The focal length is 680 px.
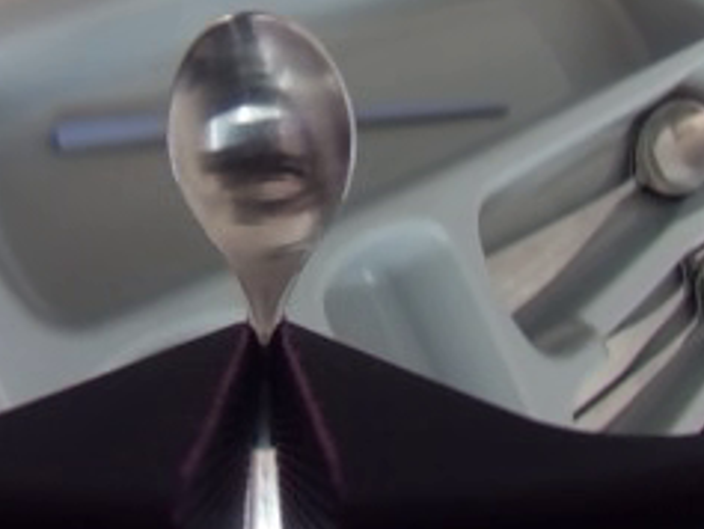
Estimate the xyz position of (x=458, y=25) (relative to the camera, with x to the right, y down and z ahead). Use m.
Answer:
(0.047, -0.100, 0.272)

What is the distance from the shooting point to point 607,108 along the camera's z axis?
0.729 ft

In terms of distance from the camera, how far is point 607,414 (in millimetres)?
253

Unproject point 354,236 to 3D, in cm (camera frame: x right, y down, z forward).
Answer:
(0.1, -0.7, 16.9)

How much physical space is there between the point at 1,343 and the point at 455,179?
12.4cm

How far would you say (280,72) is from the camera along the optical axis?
0.09m

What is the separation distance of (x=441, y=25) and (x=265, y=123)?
0.20 meters

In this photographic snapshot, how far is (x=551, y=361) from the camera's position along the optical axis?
0.617 ft

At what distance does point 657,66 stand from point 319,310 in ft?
0.58

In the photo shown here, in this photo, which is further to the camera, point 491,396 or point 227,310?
point 491,396

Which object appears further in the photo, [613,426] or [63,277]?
[613,426]

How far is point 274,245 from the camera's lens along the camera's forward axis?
0.316 ft

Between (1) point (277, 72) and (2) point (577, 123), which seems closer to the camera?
(1) point (277, 72)

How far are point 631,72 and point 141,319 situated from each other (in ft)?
0.94

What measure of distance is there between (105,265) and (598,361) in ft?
0.48

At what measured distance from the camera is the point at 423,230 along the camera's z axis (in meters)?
0.18

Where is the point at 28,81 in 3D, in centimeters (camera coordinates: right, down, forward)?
(-8.6, -4.7, 16.0)

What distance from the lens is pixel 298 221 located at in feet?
0.31

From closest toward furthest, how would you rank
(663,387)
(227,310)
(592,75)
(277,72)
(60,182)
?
1. (277,72)
2. (227,310)
3. (60,182)
4. (663,387)
5. (592,75)

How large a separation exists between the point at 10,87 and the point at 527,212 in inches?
7.47

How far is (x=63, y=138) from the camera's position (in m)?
0.17

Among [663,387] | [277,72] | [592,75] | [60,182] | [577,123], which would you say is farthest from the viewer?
[592,75]

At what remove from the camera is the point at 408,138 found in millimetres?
242
